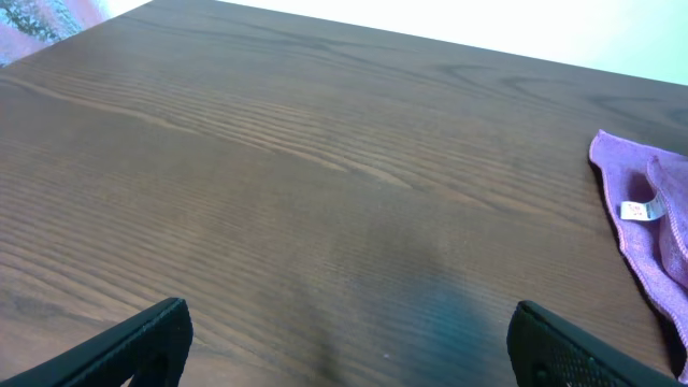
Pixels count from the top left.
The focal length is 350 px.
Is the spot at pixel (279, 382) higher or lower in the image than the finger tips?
lower
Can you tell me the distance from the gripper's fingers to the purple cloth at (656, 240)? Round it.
0.32 m
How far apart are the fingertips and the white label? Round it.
0.32 m
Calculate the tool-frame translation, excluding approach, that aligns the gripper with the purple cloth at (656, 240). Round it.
right 0.26 m, then down 0.09 m
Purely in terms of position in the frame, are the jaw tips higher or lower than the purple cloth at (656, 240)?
lower
